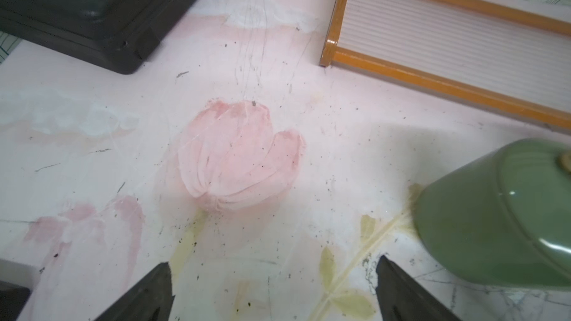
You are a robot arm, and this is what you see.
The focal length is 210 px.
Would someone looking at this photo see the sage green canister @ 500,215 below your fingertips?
No.

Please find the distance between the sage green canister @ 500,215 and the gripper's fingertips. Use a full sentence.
Measured from the fingertips, the sage green canister @ 500,215 is 124 mm away.

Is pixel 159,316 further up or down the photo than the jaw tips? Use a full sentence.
In the photo, pixel 159,316 appears further down.

